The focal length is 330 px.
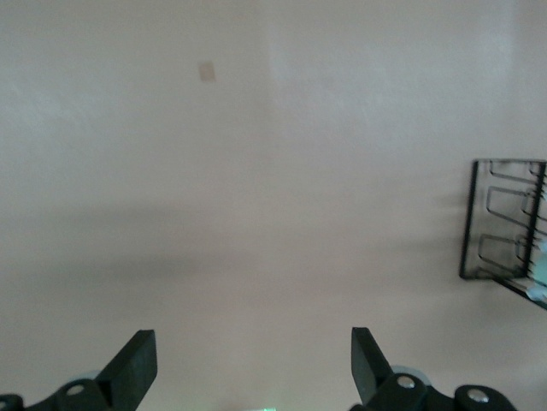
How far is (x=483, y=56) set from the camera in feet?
1.804

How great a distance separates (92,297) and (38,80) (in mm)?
369

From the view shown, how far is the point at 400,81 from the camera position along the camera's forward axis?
1.801ft

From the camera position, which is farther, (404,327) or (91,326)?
(404,327)

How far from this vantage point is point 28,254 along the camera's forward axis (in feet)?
1.852

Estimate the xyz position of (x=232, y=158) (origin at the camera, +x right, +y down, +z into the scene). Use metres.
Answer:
(-0.073, -0.084, 0.556)

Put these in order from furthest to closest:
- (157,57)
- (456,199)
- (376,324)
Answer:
(376,324), (456,199), (157,57)

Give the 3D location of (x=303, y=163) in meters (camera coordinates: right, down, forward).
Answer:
(0.047, -0.079, 0.566)

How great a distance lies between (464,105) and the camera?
565mm

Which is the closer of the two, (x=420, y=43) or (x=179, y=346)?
(x=420, y=43)

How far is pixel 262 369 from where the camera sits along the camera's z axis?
0.641 meters

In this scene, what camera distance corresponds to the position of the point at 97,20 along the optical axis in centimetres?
49.9

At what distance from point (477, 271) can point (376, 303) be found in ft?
0.665

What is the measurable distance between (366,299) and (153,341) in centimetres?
53.4

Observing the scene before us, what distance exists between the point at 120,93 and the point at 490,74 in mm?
613

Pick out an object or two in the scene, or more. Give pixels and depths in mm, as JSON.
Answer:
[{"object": "holder", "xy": [504, 218], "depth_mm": 610}]

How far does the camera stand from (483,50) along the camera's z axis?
548 mm

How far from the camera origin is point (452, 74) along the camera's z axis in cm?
55.2
